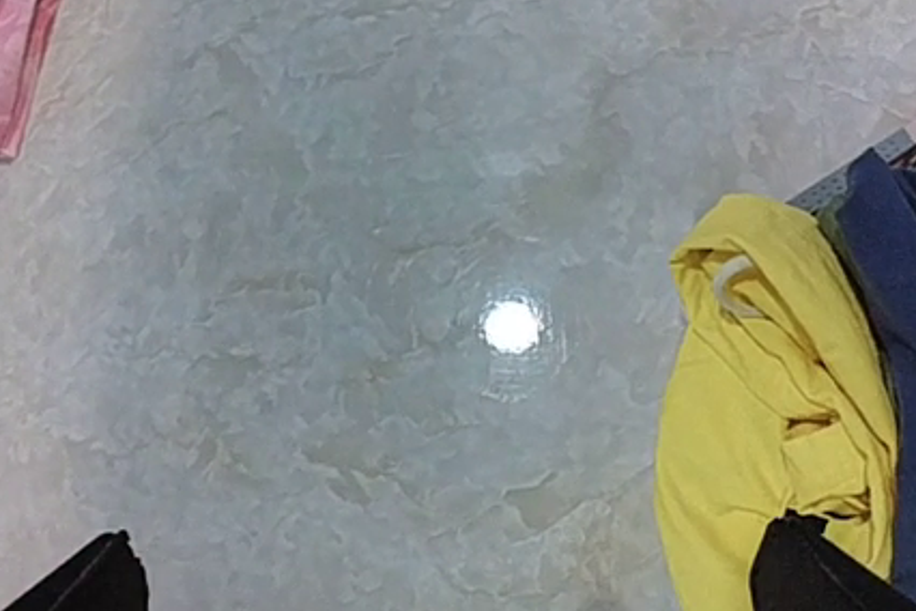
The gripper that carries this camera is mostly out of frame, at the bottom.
I want to know the distance between the gripper fingertips and the yellow garment @ (775, 422). No need to be exact. 21 centimeters in a straight line.
